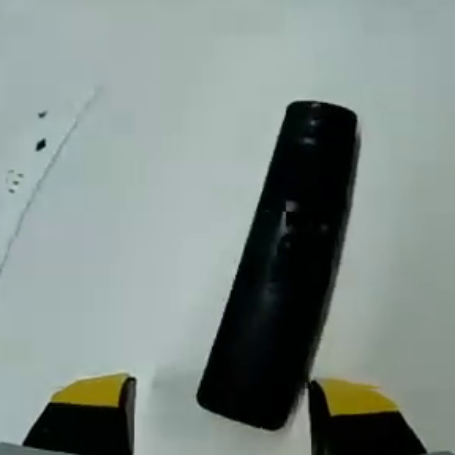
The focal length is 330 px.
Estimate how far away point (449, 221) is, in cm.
14.5
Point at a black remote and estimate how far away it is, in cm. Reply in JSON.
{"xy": [275, 312], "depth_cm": 13.2}
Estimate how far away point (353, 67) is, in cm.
19.6
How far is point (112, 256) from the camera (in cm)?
17.7
